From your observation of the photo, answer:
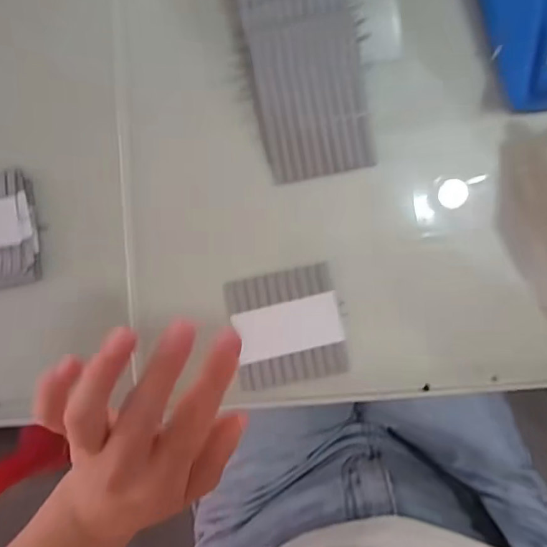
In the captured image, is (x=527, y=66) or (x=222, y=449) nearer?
(x=222, y=449)

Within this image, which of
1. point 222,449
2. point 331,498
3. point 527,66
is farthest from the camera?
point 331,498

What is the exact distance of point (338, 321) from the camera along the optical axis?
1.076ft

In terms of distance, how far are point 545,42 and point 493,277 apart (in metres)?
0.165

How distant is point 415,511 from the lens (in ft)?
1.326

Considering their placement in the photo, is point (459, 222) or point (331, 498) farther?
point (331, 498)

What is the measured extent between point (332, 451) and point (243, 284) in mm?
223

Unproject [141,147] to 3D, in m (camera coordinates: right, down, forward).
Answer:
(-0.105, -0.103, 0.342)

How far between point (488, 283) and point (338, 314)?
113 millimetres

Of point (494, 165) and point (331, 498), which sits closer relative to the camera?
point (494, 165)

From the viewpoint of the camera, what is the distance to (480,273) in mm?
329

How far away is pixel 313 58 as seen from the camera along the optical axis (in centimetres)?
30.3

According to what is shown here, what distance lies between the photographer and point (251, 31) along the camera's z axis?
0.301 meters

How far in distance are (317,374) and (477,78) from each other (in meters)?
0.250

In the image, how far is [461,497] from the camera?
421 millimetres

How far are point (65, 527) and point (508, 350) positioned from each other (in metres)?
0.300

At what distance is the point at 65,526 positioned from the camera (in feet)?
0.914

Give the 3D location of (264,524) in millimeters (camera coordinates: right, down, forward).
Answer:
(-7, 211, 431)

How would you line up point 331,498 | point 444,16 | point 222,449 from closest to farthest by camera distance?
1. point 222,449
2. point 444,16
3. point 331,498

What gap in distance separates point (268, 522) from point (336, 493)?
0.213 feet

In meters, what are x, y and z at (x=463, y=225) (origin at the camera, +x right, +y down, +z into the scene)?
(0.142, -0.039, 0.326)

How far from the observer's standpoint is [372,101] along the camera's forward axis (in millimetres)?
314

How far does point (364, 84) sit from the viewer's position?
311 millimetres
